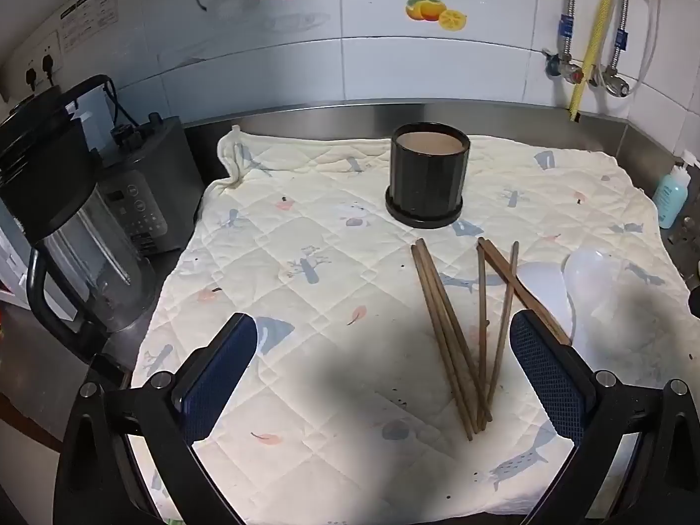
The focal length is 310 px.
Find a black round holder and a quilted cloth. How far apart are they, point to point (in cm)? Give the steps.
Black round holder: at (429, 155), depth ≈ 34.4 cm
Quilted cloth: at (338, 427), depth ≈ 22.1 cm
Gap across the image ≈ 27.0 cm
Depth gap = 34.4 - 22.1 = 12.3 cm
Straight-line distance = sqrt(gap across the image^2 + depth gap^2) = sqrt(27.0^2 + 12.3^2) = 29.7 cm
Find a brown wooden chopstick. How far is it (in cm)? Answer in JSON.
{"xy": [493, 256], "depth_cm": 36.6}
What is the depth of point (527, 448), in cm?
19.5
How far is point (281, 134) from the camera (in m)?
0.479
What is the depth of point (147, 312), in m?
0.299
